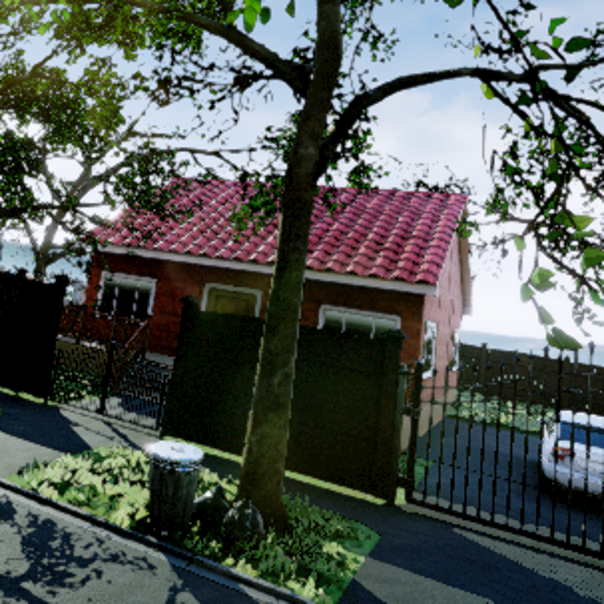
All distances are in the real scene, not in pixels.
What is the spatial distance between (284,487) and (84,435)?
3755 millimetres

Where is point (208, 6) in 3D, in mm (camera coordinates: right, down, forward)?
(-1871, -6046, 12152)

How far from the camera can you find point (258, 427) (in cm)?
901

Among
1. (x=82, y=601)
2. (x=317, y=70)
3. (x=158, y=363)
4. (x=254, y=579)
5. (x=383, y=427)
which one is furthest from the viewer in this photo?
(x=158, y=363)

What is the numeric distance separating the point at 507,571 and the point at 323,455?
3104 millimetres

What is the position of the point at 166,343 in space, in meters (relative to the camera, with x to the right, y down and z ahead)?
(-4.01, 1.15, 18.71)

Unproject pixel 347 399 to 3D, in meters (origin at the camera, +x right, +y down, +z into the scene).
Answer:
(0.63, 1.49, 11.47)

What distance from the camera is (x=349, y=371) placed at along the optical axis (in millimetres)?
11475

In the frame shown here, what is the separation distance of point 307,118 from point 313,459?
568 centimetres

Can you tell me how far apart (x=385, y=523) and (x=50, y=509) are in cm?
473

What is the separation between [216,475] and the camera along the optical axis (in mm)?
10159

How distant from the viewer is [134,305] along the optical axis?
19.1 m

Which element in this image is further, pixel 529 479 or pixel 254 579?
pixel 529 479

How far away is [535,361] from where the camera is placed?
32.7 meters

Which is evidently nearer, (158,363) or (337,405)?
(337,405)

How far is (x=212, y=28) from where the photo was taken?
10.5 meters

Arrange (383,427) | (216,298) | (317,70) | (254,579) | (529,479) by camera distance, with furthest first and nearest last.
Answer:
(216,298), (529,479), (383,427), (317,70), (254,579)

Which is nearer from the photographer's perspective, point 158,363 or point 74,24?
point 74,24

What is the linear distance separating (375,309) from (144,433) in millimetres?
6998

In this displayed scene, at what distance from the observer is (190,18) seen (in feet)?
35.0

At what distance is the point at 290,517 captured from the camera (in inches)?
379

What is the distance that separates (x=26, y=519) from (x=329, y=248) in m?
11.8

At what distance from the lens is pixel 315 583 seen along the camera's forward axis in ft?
25.7
